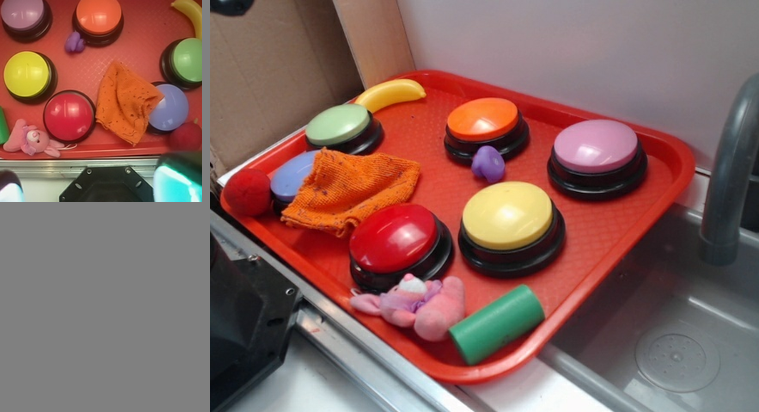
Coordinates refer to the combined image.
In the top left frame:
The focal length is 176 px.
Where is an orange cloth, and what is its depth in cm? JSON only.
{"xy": [126, 103], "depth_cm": 26.1}
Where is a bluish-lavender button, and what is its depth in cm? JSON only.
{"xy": [171, 106], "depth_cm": 25.8}
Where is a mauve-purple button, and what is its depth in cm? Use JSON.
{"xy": [23, 9], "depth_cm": 26.7}
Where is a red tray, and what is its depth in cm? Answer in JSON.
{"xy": [143, 41], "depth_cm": 29.9}
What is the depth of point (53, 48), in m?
0.30
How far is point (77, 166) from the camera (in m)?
0.29
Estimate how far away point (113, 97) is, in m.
0.28
